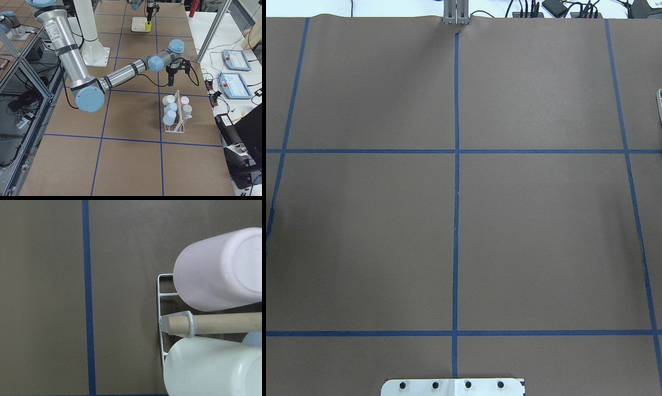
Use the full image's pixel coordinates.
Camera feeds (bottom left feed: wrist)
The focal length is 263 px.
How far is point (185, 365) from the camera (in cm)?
23.6
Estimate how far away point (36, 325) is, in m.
0.382
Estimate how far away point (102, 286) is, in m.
0.373
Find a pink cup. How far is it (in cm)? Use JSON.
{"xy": [230, 270], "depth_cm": 19.9}
